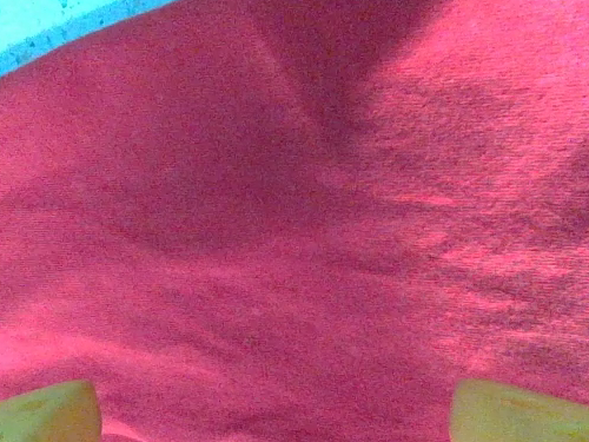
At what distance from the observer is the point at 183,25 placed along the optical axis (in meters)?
0.105

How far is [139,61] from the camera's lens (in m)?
0.111

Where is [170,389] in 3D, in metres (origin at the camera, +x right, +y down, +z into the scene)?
(-0.038, 0.051, 0.136)

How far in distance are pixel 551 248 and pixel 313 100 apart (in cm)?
5.9

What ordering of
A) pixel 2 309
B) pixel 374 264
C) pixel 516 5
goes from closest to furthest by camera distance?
pixel 516 5
pixel 374 264
pixel 2 309

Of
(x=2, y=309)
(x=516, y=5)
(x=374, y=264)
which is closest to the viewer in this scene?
(x=516, y=5)

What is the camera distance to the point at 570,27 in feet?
0.288

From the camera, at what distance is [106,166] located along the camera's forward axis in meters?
0.121

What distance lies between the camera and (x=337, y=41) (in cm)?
9.6

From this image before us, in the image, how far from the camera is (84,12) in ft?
0.367

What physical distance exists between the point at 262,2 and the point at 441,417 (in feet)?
0.349

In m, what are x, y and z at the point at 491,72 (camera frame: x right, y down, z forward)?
(0.038, -0.029, 0.093)

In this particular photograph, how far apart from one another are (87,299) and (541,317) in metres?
0.121

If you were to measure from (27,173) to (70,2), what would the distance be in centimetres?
4.8

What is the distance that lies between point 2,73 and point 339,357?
4.73 inches

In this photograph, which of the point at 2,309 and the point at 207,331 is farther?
the point at 2,309

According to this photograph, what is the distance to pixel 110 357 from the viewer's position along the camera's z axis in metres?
0.139

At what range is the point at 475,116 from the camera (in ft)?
0.314

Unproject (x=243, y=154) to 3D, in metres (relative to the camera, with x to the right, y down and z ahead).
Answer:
(-0.012, -0.016, 0.109)

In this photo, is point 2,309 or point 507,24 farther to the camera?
point 2,309

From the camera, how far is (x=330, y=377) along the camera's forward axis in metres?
0.121
